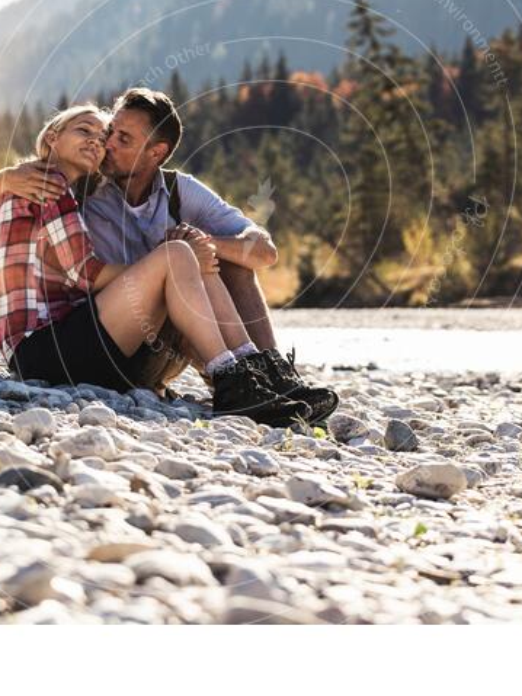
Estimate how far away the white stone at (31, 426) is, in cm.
496.5
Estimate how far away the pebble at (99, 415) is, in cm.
541.4
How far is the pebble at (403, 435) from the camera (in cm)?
621.1
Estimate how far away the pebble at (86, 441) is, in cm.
467.2
